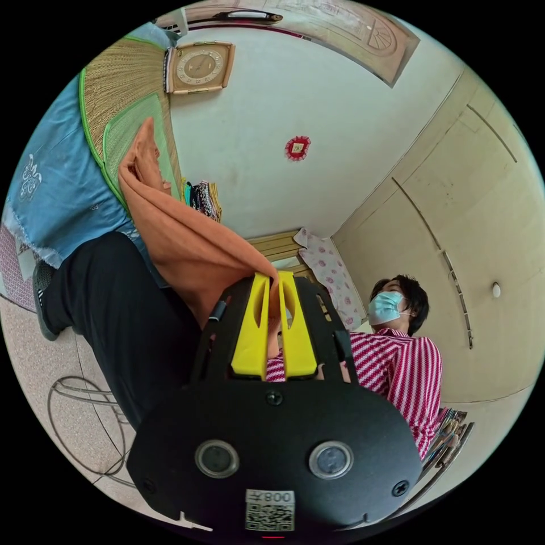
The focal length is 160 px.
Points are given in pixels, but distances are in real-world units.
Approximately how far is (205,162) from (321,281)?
2366mm

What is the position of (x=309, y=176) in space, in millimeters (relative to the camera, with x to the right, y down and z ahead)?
(468, -1365, 1908)

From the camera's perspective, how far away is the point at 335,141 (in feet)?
4.60

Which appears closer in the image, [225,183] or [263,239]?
[225,183]

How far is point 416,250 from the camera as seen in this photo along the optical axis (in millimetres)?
2098

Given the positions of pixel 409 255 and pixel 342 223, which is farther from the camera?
pixel 342 223

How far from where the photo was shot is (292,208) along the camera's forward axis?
2.48 metres

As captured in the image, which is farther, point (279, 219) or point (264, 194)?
point (279, 219)

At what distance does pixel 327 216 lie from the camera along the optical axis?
9.926 feet

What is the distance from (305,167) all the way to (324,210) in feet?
3.98

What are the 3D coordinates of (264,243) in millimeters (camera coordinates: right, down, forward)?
(-200, -599, 2888)

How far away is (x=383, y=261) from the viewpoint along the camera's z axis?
2746 mm

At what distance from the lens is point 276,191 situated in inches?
79.39

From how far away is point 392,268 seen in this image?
2.59m

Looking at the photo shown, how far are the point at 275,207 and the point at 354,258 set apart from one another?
7.236ft

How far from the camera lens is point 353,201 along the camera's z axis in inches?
107.79

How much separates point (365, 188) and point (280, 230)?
186.4cm

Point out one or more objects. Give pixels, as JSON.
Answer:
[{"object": "red striped shirt", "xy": [409, 374]}, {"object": "brown long sleeve", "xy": [170, 227]}, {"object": "clock", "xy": [199, 67]}, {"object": "blue-skirted bed", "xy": [57, 187]}]
